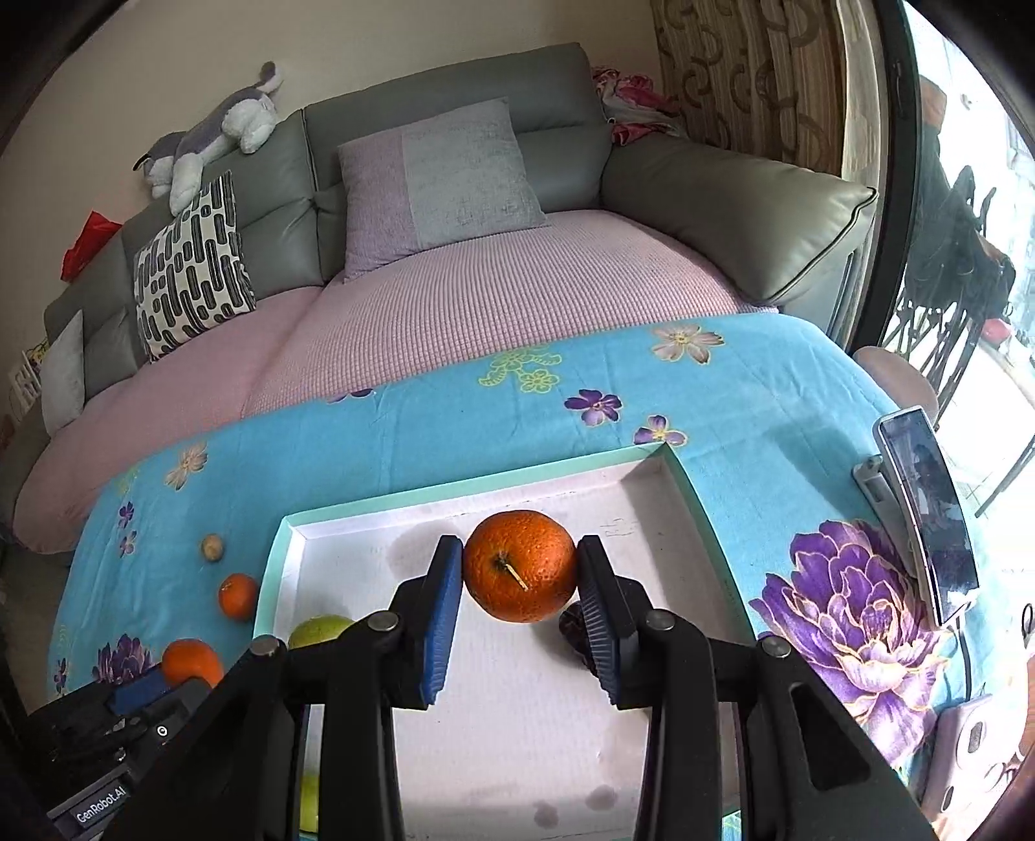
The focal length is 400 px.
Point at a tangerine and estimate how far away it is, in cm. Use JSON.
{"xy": [519, 559], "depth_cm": 10.6}
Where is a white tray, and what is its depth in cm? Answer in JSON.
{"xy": [526, 740], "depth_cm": 16.9}
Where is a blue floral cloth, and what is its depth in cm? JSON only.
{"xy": [767, 416], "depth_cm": 28.9}
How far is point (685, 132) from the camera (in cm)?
84.7
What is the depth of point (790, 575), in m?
0.198
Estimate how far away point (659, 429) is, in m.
0.304
